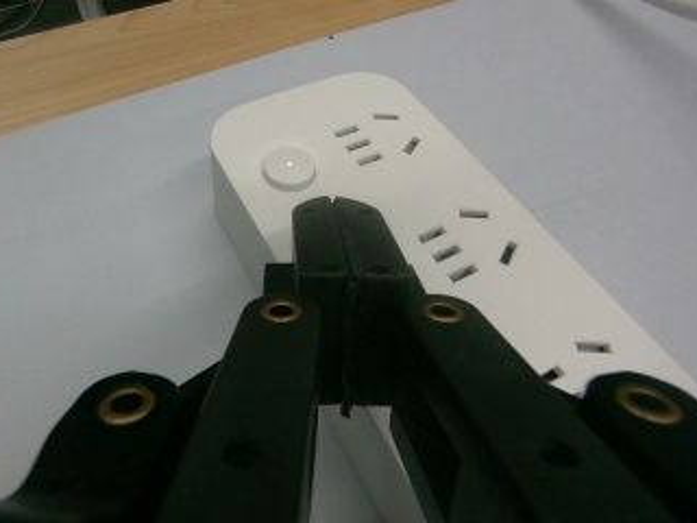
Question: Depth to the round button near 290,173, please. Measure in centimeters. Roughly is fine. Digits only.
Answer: 13

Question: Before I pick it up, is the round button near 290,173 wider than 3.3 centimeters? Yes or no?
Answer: no

